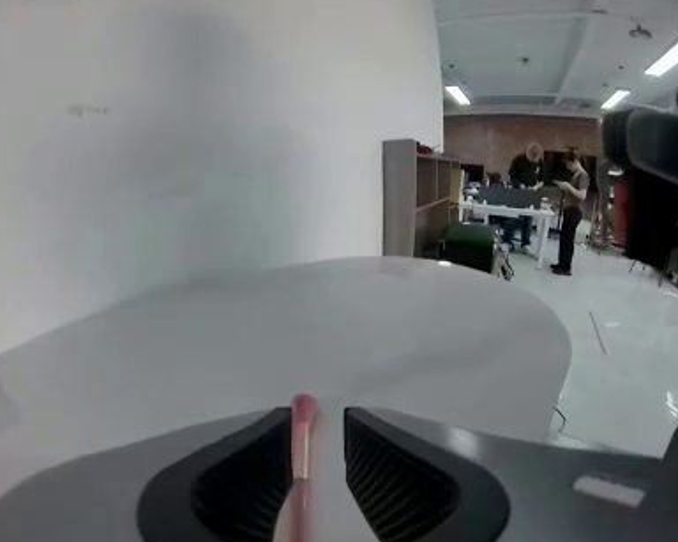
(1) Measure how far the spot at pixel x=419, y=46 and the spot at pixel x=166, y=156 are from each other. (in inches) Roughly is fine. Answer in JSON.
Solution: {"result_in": 61}
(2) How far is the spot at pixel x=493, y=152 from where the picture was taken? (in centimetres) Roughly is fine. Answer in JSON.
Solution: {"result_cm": 484}
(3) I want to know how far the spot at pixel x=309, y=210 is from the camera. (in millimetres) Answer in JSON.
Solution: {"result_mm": 746}
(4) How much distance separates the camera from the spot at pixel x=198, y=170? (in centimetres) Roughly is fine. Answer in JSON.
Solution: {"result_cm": 46}
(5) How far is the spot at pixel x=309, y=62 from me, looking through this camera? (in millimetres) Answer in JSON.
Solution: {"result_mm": 641}
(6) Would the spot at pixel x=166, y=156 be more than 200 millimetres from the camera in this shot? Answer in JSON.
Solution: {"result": true}
